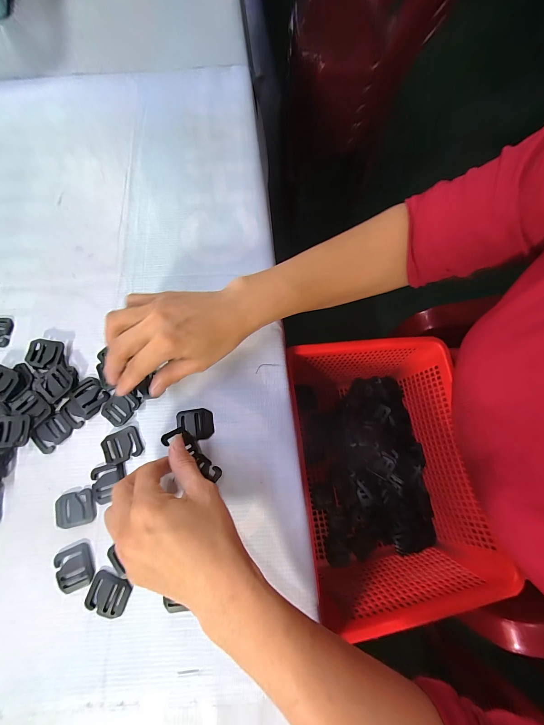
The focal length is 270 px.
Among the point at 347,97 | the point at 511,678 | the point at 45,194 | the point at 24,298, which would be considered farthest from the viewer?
the point at 347,97

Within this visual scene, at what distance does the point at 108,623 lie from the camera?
0.216 m

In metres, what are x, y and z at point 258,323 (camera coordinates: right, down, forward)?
(-0.013, -0.033, 0.257)

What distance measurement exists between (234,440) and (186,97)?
1.571 ft

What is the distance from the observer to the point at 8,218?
0.360 metres

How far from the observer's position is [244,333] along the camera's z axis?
0.834ft

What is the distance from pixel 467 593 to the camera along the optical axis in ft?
0.893

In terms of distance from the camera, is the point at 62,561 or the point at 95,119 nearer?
the point at 62,561

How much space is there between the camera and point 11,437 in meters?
0.256

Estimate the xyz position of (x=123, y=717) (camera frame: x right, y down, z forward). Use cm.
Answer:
(-11.9, 28.6, 19.2)

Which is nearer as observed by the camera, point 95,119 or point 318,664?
point 318,664

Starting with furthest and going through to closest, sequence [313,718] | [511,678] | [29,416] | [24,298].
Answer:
[511,678], [24,298], [29,416], [313,718]

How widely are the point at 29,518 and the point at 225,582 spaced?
220 millimetres

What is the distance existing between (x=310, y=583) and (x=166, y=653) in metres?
0.135

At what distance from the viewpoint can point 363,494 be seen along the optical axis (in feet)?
1.202

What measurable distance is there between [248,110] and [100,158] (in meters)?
0.216

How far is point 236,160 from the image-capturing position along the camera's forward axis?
0.385m

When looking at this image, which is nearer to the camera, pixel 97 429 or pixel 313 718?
pixel 313 718

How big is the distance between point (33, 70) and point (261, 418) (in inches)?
23.95

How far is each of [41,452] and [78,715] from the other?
0.715 feet

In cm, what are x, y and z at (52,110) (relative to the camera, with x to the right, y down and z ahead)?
(-30.0, -33.8, 40.0)

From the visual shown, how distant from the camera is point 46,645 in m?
0.212

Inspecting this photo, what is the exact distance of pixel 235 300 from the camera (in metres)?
0.249
